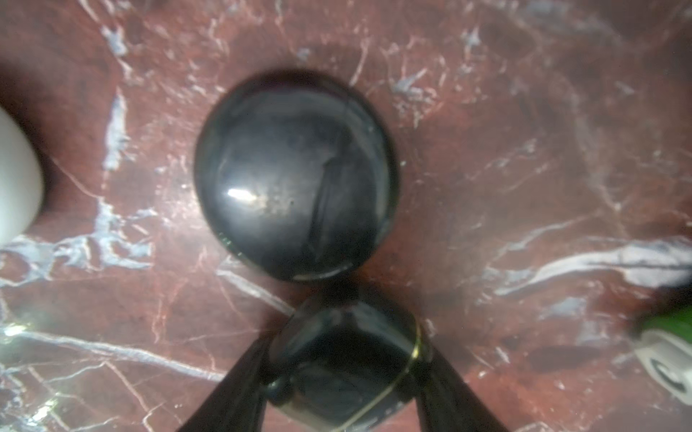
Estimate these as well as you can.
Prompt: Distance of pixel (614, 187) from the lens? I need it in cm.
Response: 7.3cm

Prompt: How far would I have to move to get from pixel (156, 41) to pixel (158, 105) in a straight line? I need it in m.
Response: 0.014m

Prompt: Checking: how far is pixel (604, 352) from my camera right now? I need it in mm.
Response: 97mm

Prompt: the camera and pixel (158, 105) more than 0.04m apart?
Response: yes

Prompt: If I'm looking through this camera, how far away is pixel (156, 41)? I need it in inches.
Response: 2.4in

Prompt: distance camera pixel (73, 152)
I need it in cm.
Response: 7.0cm

